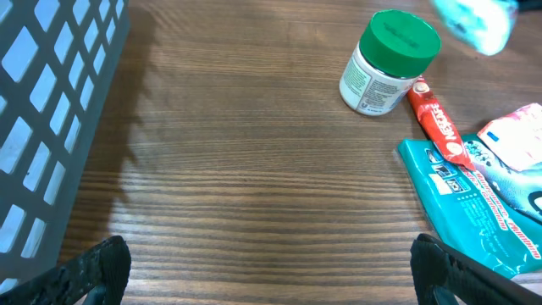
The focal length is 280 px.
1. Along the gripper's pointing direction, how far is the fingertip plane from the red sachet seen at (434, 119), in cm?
About 20.3cm.
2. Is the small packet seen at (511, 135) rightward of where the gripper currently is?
Yes.
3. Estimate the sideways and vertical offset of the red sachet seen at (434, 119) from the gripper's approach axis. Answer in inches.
Right: 6.7in / down: 0.9in.
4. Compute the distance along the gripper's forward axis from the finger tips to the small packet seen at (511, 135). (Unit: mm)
About 180mm.
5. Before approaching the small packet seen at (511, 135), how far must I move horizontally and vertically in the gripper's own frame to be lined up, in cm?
Right: 23.7cm / down: 3.1cm.
